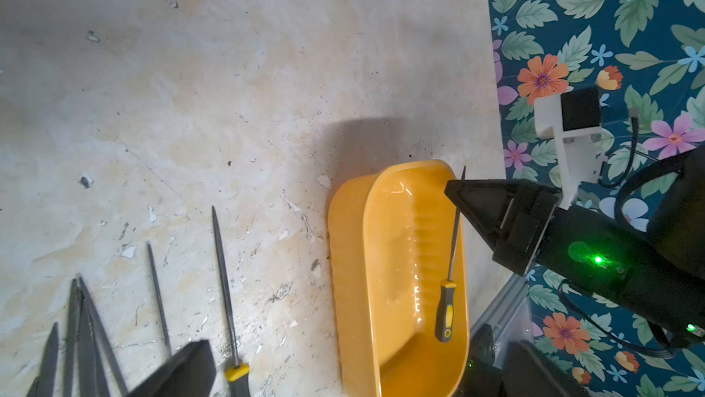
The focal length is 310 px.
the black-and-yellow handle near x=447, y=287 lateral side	right
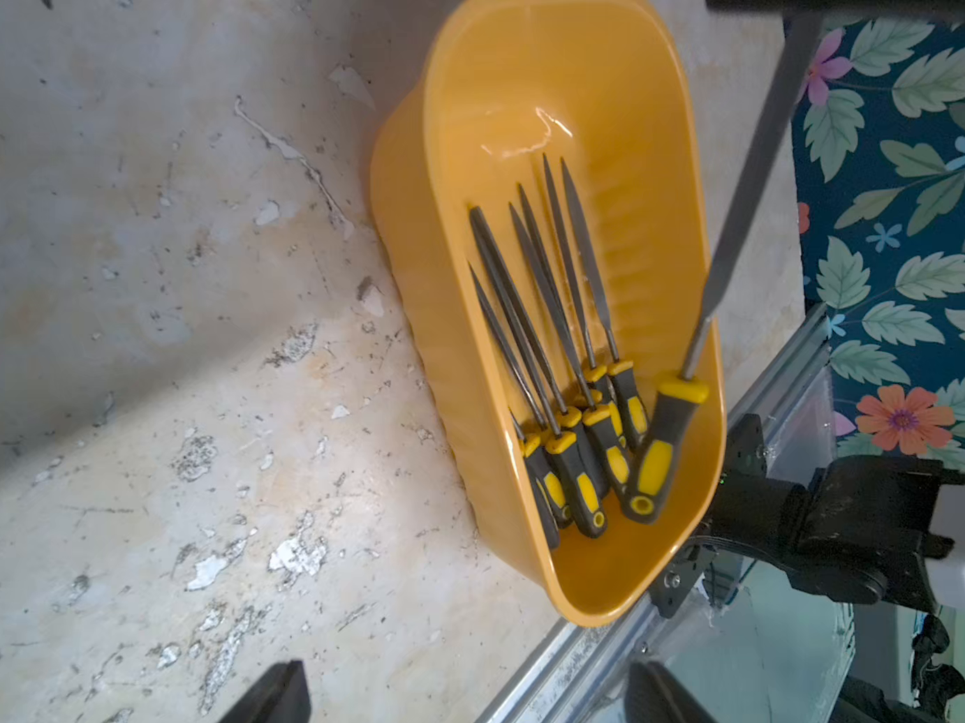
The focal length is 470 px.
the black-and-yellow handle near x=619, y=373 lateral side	right
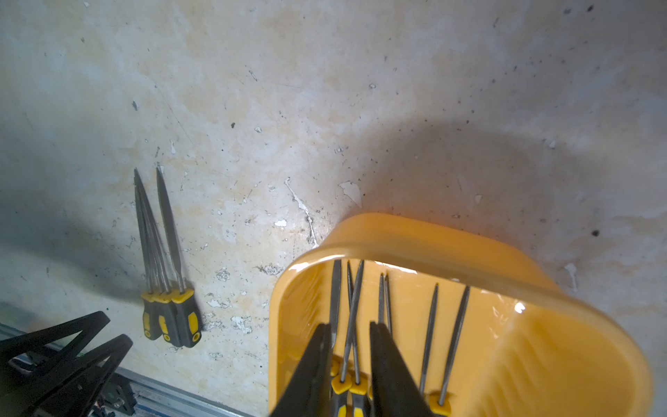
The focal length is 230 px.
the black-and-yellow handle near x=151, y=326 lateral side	left
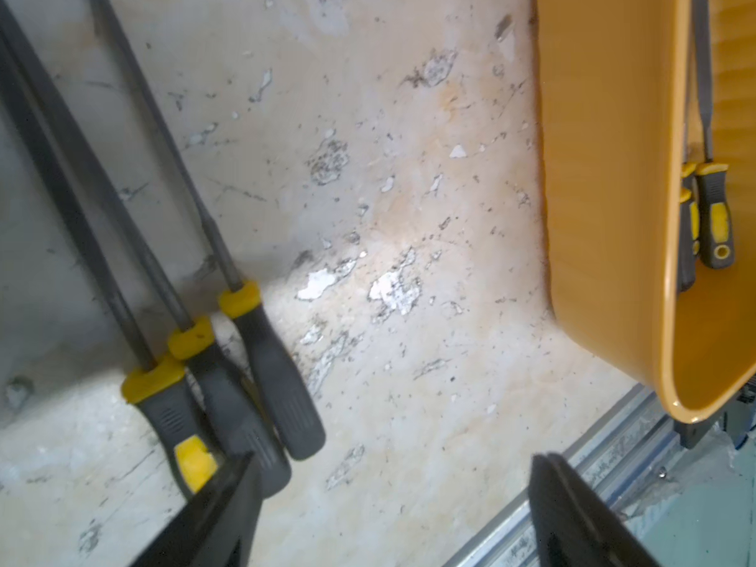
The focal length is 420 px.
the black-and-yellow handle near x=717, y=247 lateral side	right
